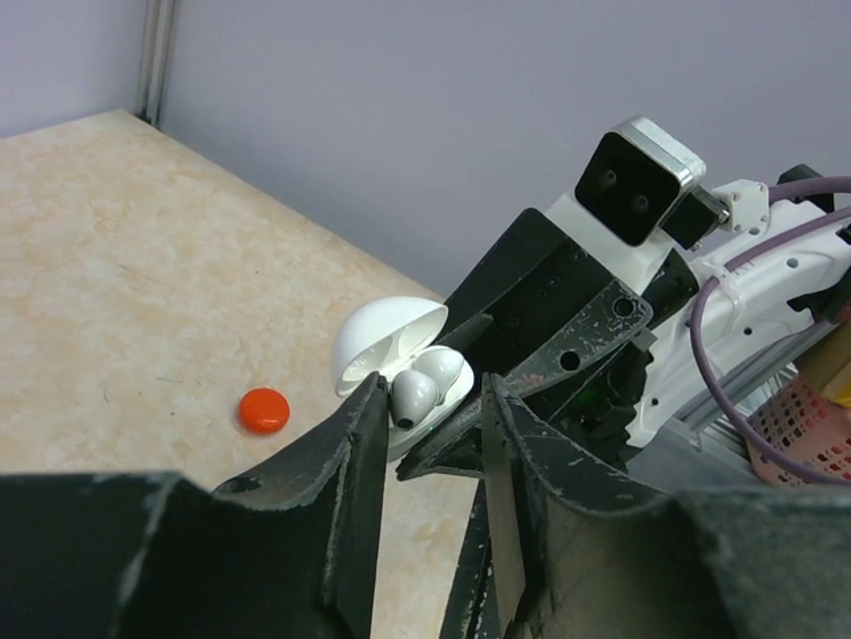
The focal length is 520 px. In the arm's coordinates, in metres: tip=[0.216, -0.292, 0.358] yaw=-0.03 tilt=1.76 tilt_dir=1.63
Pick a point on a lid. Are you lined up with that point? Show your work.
Lid: at (388, 329)
Spot straight below the gripper: (429, 398)
Error right in the image ≈ -0.016 m
Error up in the image ≈ 0.012 m
Image right, in the arm's axes = (cos(yaw), sin(yaw)) = (cos(-0.03), sin(-0.03)) = (1.000, -0.030)
Image up, in the arm's axes = (-sin(yaw), cos(yaw)) = (0.030, 1.000)
Move = error right * image right + error up * image up = -0.016 * (1.000, -0.030) + 0.012 * (0.030, 1.000) = (-0.016, 0.012) m
New position = tip + move = (0.216, -0.292) + (-0.016, 0.012) = (0.200, -0.280) m
Length of the move = sqrt((-0.016)^2 + 0.012^2) = 0.02000 m
Lined up (within 0.02 m)? 0.02000 >= 0.02, so no
